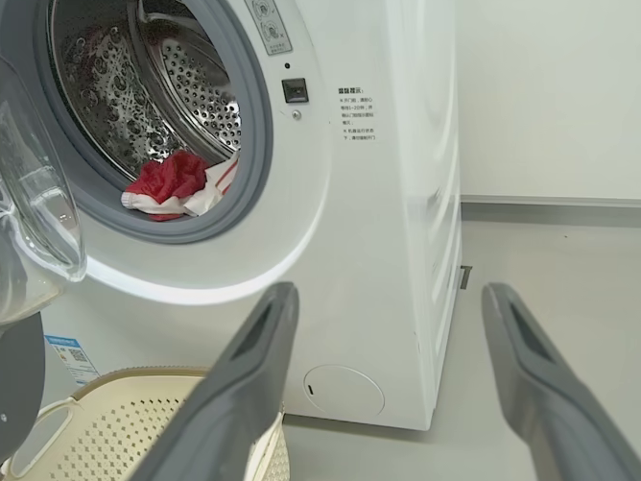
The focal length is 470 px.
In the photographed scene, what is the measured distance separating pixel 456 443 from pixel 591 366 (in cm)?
24.3

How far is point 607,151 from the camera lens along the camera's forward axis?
890 millimetres

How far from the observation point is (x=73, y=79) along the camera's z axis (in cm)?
74.6

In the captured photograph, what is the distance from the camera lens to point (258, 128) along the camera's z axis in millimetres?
471

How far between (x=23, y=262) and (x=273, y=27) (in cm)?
26.9

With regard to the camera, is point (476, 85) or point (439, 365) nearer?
point (439, 365)

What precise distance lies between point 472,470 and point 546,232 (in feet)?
2.097

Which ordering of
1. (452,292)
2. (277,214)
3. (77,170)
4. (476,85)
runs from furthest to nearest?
(476,85)
(452,292)
(77,170)
(277,214)

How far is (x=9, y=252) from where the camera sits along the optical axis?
13.60 inches

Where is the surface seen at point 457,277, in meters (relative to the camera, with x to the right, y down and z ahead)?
(0.259, 0.070, 0.868)

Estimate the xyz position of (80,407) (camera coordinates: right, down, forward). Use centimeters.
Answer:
(-30.3, 21.2, 60.4)

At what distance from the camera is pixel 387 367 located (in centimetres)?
54.8

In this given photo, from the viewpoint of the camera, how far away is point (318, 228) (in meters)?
0.483

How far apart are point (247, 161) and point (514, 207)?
0.817 metres

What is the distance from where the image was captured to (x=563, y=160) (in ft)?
3.047

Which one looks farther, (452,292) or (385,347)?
(452,292)

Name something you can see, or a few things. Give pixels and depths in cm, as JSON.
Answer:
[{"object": "drum", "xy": [189, 91], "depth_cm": 89.3}]

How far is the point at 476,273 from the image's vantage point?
909 mm
